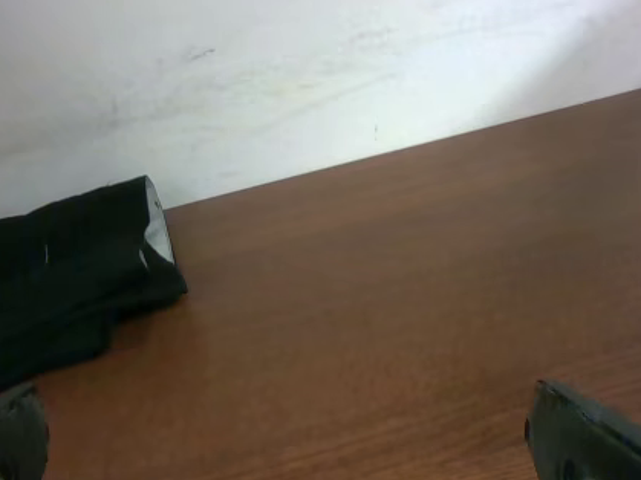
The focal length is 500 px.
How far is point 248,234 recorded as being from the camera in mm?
529

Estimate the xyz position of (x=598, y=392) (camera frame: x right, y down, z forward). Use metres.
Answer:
(0.156, 0.085, 0.287)

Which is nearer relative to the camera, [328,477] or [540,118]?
[328,477]

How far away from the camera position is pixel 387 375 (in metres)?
0.326

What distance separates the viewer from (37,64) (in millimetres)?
532

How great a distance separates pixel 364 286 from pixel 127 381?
0.200 meters

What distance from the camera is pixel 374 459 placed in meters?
0.277

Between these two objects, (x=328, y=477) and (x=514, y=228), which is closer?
(x=328, y=477)

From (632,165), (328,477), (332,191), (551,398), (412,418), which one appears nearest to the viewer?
(551,398)

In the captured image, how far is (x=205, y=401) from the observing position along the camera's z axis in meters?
0.339

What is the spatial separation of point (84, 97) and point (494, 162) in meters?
0.470

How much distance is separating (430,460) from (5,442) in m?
0.237

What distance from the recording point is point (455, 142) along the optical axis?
2.033 feet

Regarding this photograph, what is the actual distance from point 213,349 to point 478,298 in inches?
8.01

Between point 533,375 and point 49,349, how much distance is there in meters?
0.366

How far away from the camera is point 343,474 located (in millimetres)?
273

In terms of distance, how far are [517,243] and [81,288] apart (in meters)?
0.378

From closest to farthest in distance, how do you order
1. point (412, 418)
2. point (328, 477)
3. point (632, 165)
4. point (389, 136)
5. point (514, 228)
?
point (328, 477) → point (412, 418) → point (514, 228) → point (632, 165) → point (389, 136)

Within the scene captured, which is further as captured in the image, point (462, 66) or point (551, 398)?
point (462, 66)

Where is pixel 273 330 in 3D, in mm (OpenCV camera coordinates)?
(-37, 71, 388)

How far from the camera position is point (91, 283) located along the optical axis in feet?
1.414

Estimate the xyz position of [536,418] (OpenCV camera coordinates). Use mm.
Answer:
(41, 34, 96)

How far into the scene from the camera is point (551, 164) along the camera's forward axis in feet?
1.718
